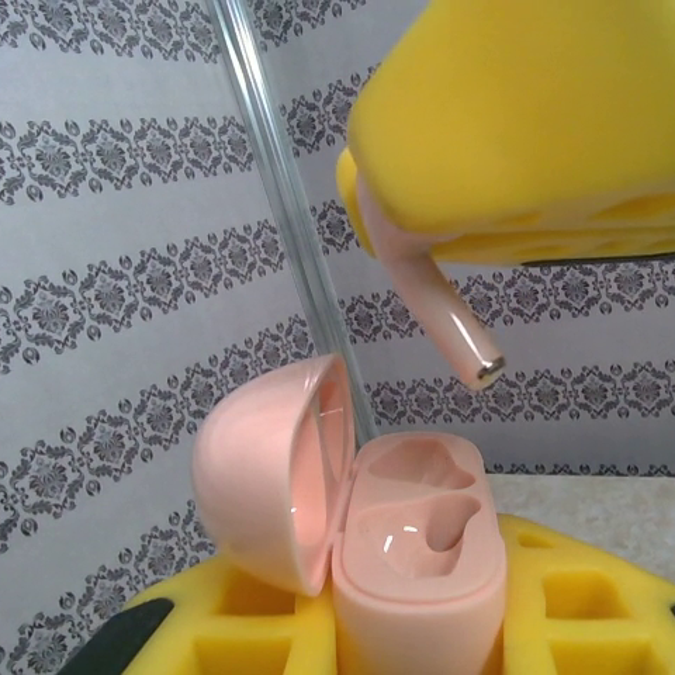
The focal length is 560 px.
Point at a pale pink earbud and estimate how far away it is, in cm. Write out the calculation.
Position in the image: (433, 303)
Endpoints: (357, 183), (489, 383)
Size in pixels = sqrt((489 - 357)^2 + (383 - 183)^2) = 240 px
Actual size ≈ 2.9 cm
Depth = focal length * actual size / size in pixels = 560 * 2.9 / 240 = 6.8 cm
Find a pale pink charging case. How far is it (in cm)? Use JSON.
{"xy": [419, 563], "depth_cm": 7.0}
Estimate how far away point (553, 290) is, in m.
0.646
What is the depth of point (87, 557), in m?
0.504
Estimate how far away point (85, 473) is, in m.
0.509
